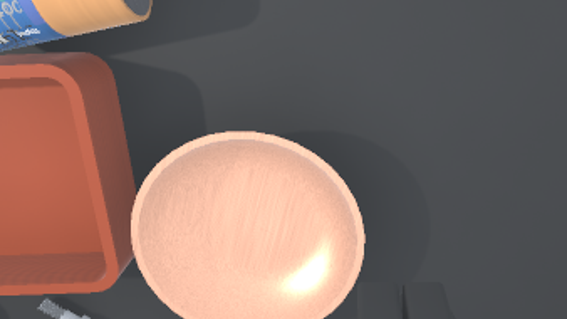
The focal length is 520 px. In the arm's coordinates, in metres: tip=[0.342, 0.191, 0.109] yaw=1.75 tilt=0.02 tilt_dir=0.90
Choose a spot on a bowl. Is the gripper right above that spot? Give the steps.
Bowl: pixel (247, 235)
Where the gripper would land: (377, 166)
Gap right in the image ≈ -0.057 m
Gap up in the image ≈ -0.030 m
Image right, in the arm's axes = (cos(yaw), sin(yaw)) = (cos(1.75), sin(1.75)) = (-0.178, 0.984)
Image up, in the arm's axes = (-sin(yaw), cos(yaw)) = (-0.984, -0.178)
Move = gap right × image right + gap up × image up = -0.057 × (-0.178, 0.984) + (-0.030) × (-0.984, -0.178) = (0.040, -0.051) m
Target = tip + move = (0.342, 0.191) + (0.040, -0.051) = (0.382, 0.140) m
Distance to move = √(0.040² + (-0.051)²) = 0.065 m
Lined up (within 0.02 m)? 0.065 ≥ 0.02, so no
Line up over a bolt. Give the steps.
Bolt: pixel (66, 316)
Where the gripper would land: (377, 166)
Gap right in the image ≈ -0.142 m
Gap up in the image ≈ -0.070 m
Image right, in the arm's axes = (cos(yaw), sin(yaw)) = (cos(1.75), sin(1.75)) = (-0.178, 0.984)
Image up, in the arm's axes = (-sin(yaw), cos(yaw)) = (-0.984, -0.178)
Move = gap right × image right + gap up × image up = -0.142 × (-0.178, 0.984) + (-0.070) × (-0.984, -0.178) = (0.094, -0.127) m
Target = tip + move = (0.342, 0.191) + (0.094, -0.127) = (0.436, 0.064) m
Distance to move = √(0.094² + (-0.127)²) = 0.158 m
Already lined up (within 0.02 m)? 0.158 ≥ 0.02, so no
